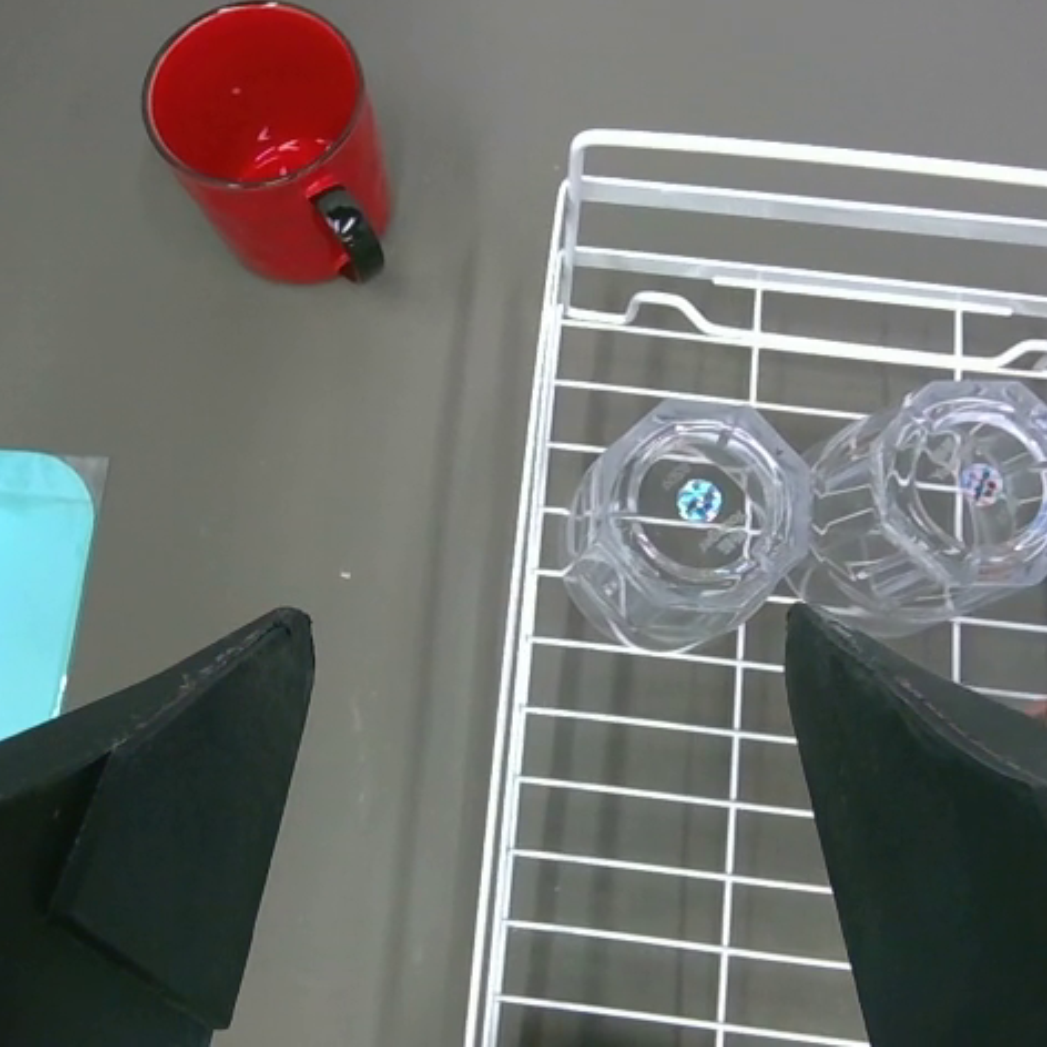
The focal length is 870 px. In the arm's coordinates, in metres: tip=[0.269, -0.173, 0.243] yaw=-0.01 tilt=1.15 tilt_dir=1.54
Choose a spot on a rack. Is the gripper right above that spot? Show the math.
Rack: pixel (657, 901)
Where the gripper would land: (532, 707)
Error right in the picture: about 0.051 m
Error up in the picture: about -0.077 m
Picture right, in the arm's axes = (cos(yaw), sin(yaw)) = (cos(-0.01), sin(-0.01)) = (1.000, -0.010)
Picture up, in the arm's axes = (-sin(yaw), cos(yaw)) = (0.010, 1.000)
Move = error right * picture right + error up * picture up = 0.051 * (1.000, -0.010) + (-0.077) * (0.010, 1.000) = (0.050, -0.078) m
New position = tip + move = (0.269, -0.173) + (0.050, -0.078) = (0.319, -0.251) m
Length of the move = sqrt(0.050^2 + (-0.078)^2) = 0.093 m
Lined up (within 0.02 m)? 0.093 >= 0.02, so no
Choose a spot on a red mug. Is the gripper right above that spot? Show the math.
Red mug: pixel (258, 116)
Where the gripper would land: (532, 707)
Error right in the picture: about -0.128 m
Error up in the picture: about 0.265 m
Picture right, in the arm's axes = (cos(yaw), sin(yaw)) = (cos(-0.01), sin(-0.01)) = (1.000, -0.010)
Picture up, in the arm's axes = (-sin(yaw), cos(yaw)) = (0.010, 1.000)
Move = error right * picture right + error up * picture up = -0.128 * (1.000, -0.010) + 0.265 * (0.010, 1.000) = (-0.125, 0.266) m
New position = tip + move = (0.269, -0.173) + (-0.125, 0.266) = (0.144, 0.093) m
Length of the move = sqrt((-0.125)^2 + 0.266^2) = 0.294 m
Lined up (within 0.02 m)? 0.294 >= 0.02, so no
